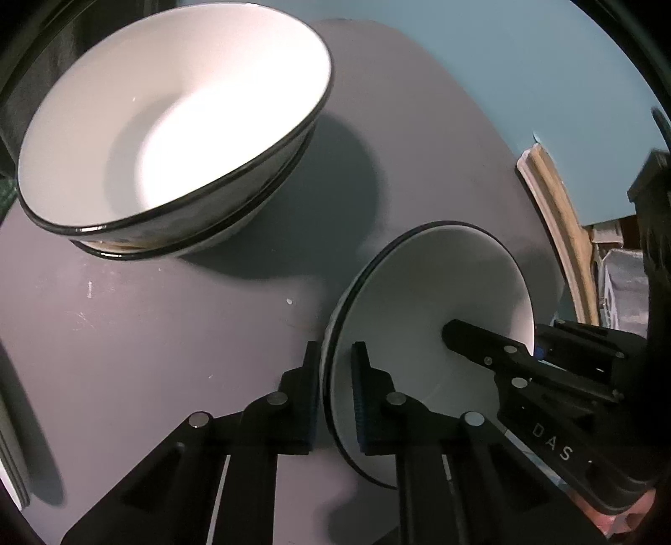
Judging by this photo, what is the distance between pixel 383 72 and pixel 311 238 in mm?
180

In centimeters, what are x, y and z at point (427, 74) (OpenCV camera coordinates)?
(9.8, -22.3, 19.5)

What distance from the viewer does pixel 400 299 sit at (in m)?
0.14

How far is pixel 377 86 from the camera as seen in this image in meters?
0.17

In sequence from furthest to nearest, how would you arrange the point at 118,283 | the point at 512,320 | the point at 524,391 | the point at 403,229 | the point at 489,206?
the point at 489,206 > the point at 403,229 > the point at 512,320 > the point at 118,283 > the point at 524,391

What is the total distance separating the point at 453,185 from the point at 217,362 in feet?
0.68

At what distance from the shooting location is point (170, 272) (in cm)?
11.4

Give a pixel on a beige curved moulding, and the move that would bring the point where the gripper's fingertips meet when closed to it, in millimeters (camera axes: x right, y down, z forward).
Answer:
(553, 218), offset (238, -105, 69)

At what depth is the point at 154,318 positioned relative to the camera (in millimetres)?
109

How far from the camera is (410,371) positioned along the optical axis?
0.14m

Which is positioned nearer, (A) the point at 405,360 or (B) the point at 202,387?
(B) the point at 202,387

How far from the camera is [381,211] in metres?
0.16

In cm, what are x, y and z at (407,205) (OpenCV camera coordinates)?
(4.8, -5.2, 16.3)

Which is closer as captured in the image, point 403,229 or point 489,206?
point 403,229

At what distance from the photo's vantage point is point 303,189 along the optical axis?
0.464 ft

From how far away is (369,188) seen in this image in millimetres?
155

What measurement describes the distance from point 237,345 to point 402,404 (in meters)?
0.09

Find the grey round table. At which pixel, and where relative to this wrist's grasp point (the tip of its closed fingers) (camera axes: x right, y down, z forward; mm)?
(146, 335), offset (-100, -7, -23)

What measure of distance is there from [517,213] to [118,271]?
1.093 feet
